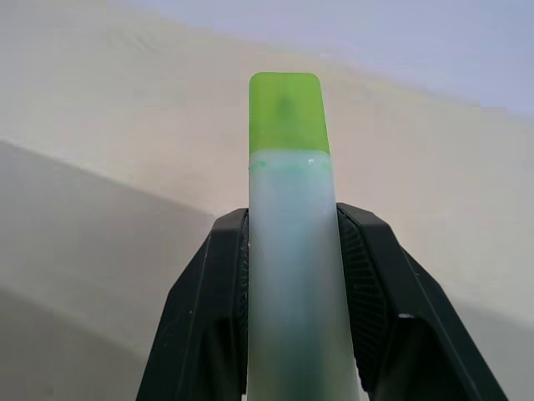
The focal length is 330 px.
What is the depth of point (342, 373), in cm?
6.9
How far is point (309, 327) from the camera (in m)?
0.07
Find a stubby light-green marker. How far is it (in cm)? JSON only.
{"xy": [301, 359], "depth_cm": 6.8}
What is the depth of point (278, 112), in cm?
9.6
